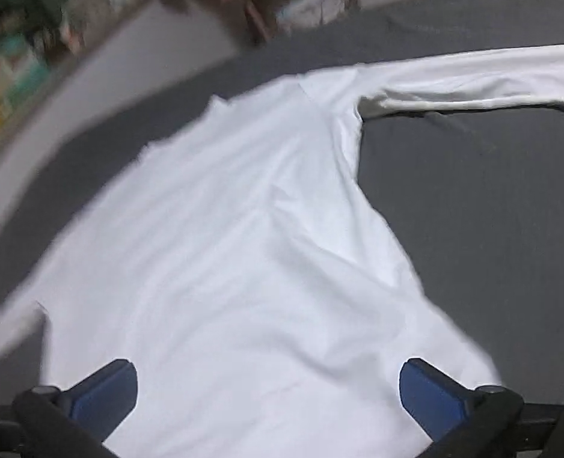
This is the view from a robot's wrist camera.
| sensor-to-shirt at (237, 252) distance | 40.3 cm. |
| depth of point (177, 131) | 65.7 cm. |
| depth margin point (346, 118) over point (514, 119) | 9.8 cm. |
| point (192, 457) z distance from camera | 28.5 cm. |
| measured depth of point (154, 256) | 47.0 cm. |
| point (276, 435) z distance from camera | 26.9 cm. |
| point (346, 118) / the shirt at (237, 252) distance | 17.5 cm. |
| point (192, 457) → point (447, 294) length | 20.9 cm. |
